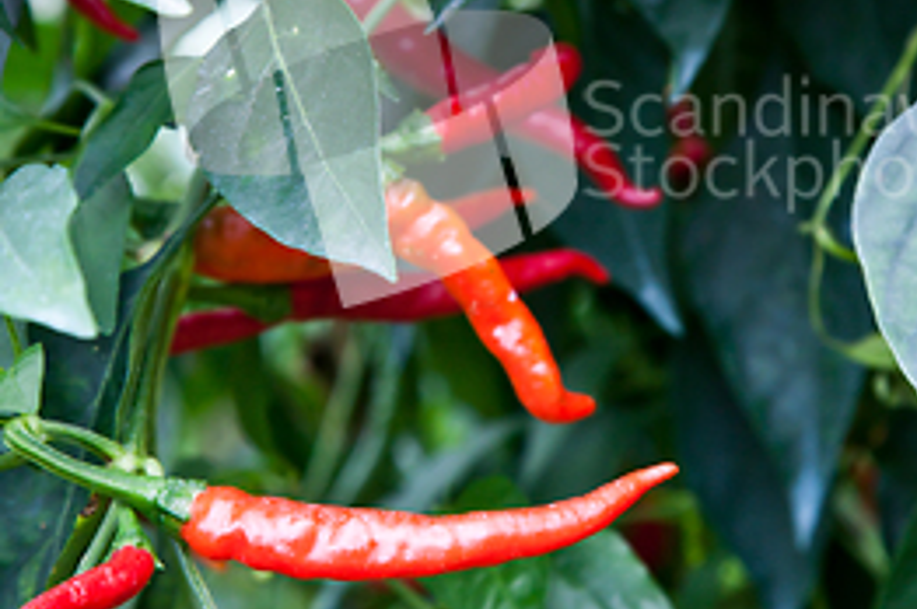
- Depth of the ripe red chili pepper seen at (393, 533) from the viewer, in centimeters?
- About 28.7 cm
